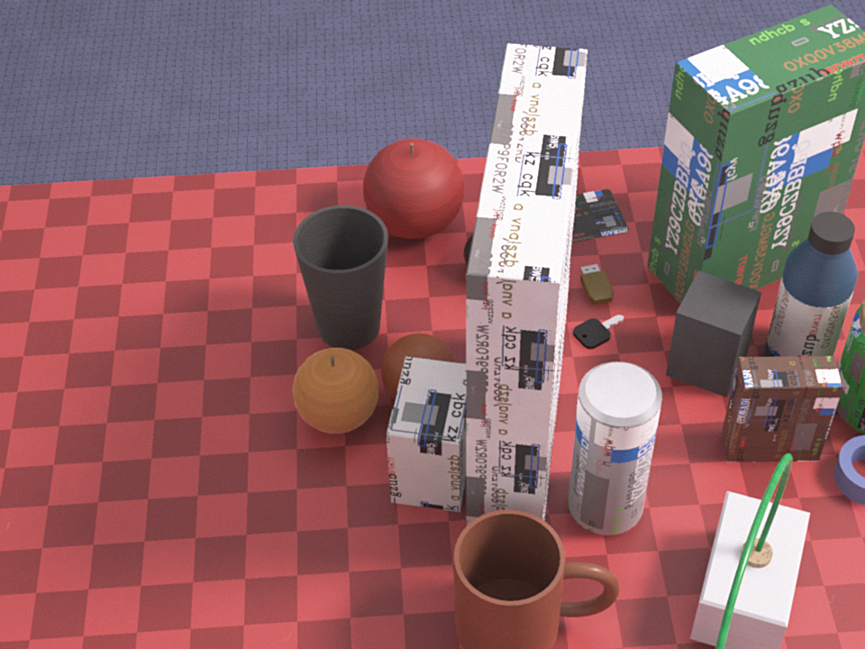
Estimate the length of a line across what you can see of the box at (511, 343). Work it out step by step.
Physical span ≈ 29.7 cm
Edge pixels: (499, 509), (535, 46)
Span in pixels = sqrt((535 - 499)^2 + (509 - 46)^2) = 464 px
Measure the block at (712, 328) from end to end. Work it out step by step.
Physical span ≈ 8.5 cm
Edge pixels: (694, 385), (729, 281)
Span in pixels = sqrt((729 - 694)^2 + (385 - 281)^2) = 110 px
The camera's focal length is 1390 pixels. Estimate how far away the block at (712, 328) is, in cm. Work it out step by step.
Distance from the camera = focal length * physical span / span in pixels = 1390 * 8.5 / 110 = 107.4 cm
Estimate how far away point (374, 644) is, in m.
0.92
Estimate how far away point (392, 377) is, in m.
1.02
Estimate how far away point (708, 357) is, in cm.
103.2
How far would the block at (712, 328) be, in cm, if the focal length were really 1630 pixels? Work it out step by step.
Distance from the camera = focal length * physical span / span in pixels = 1630 * 8.5 / 110 = 126.0 cm
